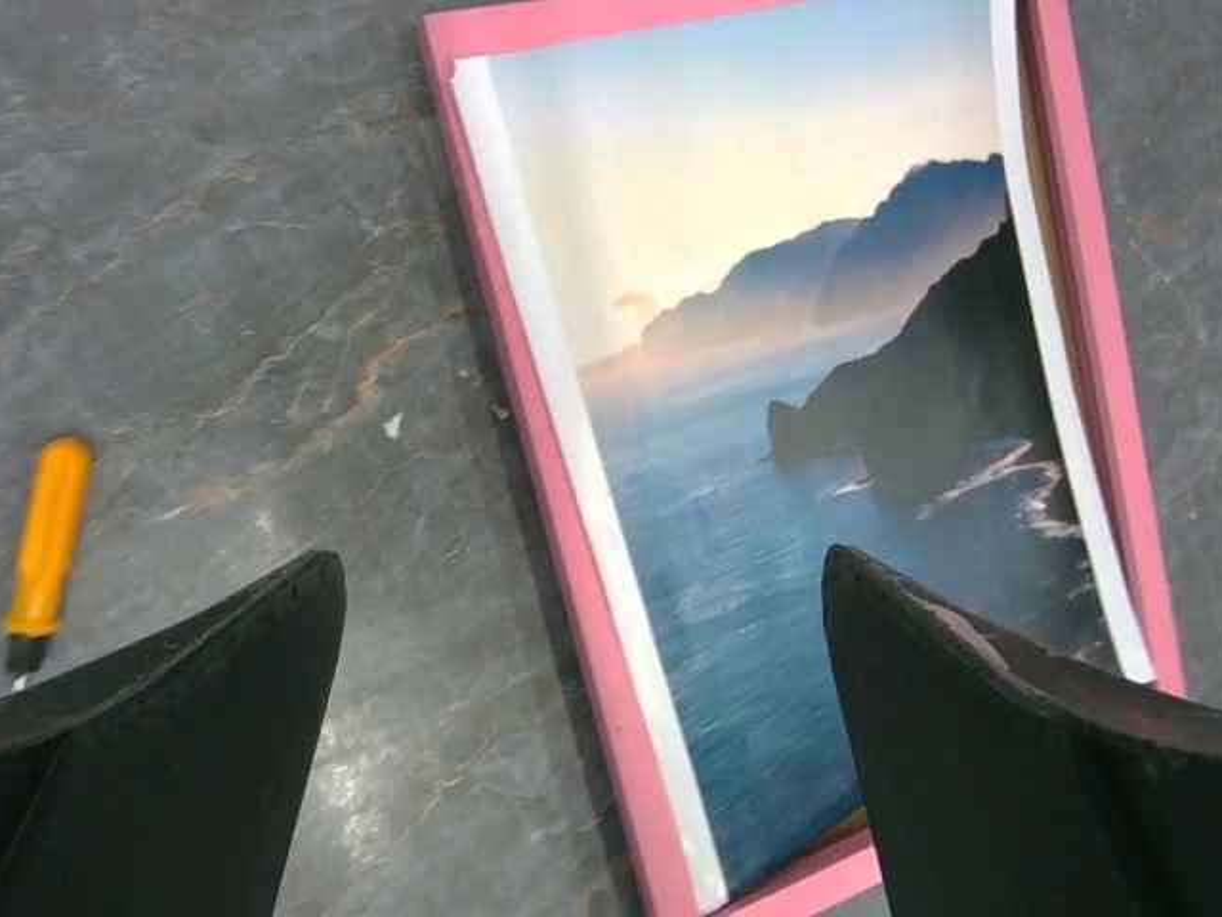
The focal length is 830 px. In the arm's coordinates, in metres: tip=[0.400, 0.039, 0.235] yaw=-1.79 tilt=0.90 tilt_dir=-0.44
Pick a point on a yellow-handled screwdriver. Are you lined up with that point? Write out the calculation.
Yellow-handled screwdriver: pixel (50, 533)
Spot straight below the gripper: (450, 496)
Offset right in the picture ≈ -0.153 m
Offset up in the picture ≈ -0.009 m
Picture right, in the arm's axes = (cos(yaw), sin(yaw)) = (cos(-1.79), sin(-1.79)) = (-0.217, -0.976)
Picture up, in the arm's axes = (-sin(yaw), cos(yaw)) = (0.976, -0.217)
Move = offset right · picture right + offset up · picture up = -0.153 · (-0.217, -0.976) + (-0.009) · (0.976, -0.217) = (0.024, 0.151) m
New position = tip + move = (0.400, 0.039) + (0.024, 0.151) = (0.424, 0.190) m
Distance to move = √(0.024² + 0.151²) = 0.153 m
Lined up (within 0.02 m)? 0.153 ≥ 0.02, so no
